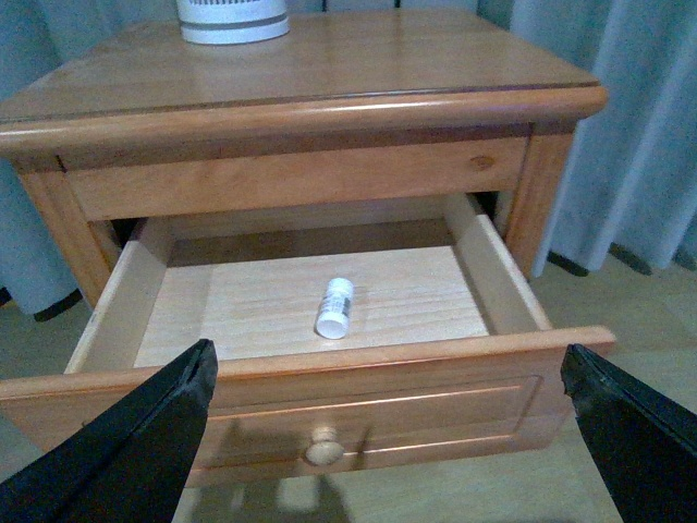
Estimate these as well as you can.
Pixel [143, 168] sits 34 cm from the camera.
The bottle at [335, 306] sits 40 cm from the camera.
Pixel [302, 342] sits 40 cm from the camera.
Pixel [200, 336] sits 41 cm from the camera.
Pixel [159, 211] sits 37 cm from the camera.
